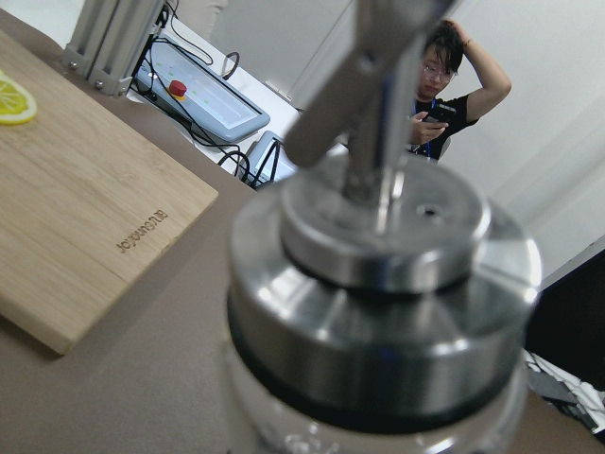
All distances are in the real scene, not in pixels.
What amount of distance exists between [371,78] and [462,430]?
16.1 cm

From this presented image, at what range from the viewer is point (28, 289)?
0.27 meters

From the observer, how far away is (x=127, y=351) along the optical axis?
301 mm

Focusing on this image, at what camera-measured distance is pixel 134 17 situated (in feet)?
1.47

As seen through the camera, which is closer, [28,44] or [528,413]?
[28,44]

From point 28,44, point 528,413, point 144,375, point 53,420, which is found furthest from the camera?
point 528,413

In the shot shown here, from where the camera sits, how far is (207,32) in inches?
51.67

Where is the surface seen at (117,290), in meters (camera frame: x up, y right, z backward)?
(-0.046, -0.131, -0.309)

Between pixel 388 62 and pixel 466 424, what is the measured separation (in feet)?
0.51

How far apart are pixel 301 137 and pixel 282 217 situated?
0.112ft

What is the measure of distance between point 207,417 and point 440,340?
207 mm

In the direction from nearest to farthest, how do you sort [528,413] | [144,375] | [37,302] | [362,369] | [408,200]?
[362,369] < [408,200] < [37,302] < [144,375] < [528,413]

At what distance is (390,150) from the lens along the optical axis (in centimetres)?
16.5

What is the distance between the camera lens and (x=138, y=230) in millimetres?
361

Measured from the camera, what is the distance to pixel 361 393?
15.9 centimetres

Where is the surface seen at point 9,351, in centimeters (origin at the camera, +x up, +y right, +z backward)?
(-7.4, -17.3, -25.6)

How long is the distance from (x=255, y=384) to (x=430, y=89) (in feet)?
5.82

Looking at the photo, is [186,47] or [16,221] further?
[186,47]

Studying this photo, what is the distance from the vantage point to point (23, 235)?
295 millimetres

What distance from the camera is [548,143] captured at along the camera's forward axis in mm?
2271

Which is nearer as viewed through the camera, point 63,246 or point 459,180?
point 459,180

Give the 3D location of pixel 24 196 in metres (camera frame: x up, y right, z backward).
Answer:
(0.021, -0.203, -0.317)

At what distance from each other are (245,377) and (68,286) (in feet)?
0.55
